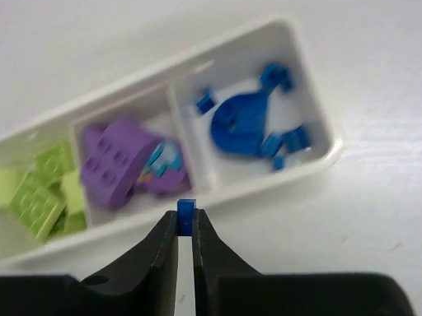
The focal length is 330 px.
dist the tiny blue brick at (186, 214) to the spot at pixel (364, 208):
0.144 metres
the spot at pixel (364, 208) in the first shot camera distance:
0.222 metres
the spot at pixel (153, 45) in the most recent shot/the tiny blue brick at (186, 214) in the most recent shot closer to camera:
the tiny blue brick at (186, 214) in the most recent shot
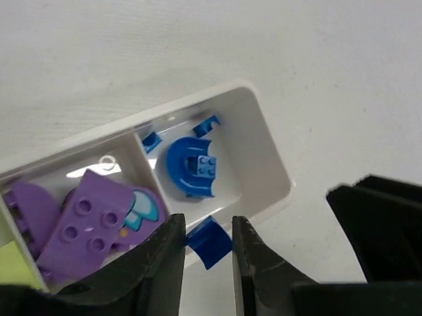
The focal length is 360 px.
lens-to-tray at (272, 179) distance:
0.274 metres
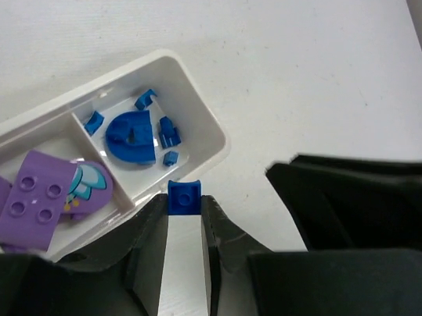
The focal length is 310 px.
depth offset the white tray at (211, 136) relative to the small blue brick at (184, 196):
0.111 metres
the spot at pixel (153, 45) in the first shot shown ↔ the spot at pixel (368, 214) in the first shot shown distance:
0.219 metres
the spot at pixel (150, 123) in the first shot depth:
0.272 metres
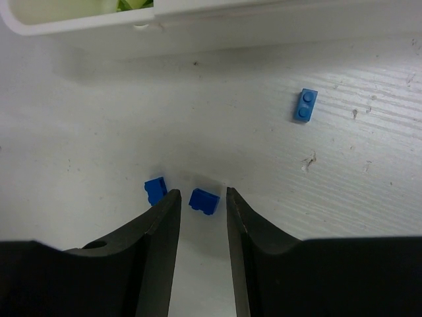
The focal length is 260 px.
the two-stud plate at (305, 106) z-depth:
0.135 metres
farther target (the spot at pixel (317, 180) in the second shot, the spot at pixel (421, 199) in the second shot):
the spot at pixel (317, 180) in the second shot
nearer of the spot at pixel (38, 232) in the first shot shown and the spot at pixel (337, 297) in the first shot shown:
the spot at pixel (337, 297) in the first shot shown
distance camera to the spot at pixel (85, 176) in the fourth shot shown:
0.179 metres
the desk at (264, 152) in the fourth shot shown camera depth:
0.150 metres
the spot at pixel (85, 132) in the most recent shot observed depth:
0.176 metres
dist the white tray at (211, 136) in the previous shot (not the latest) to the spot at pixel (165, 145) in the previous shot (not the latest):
0.048 metres
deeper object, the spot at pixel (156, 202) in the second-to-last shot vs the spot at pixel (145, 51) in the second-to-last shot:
the spot at pixel (145, 51) in the second-to-last shot
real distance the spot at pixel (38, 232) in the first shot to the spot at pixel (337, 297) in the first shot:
0.251 metres
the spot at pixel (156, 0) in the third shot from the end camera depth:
0.307 metres
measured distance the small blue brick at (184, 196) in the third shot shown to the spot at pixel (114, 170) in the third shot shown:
0.133 metres
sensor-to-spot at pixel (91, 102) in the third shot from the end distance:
0.271 metres
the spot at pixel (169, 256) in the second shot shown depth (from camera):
0.104 metres
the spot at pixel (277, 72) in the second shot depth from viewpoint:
0.352 metres
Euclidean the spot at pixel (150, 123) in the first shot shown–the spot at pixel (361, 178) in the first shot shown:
0.166 metres
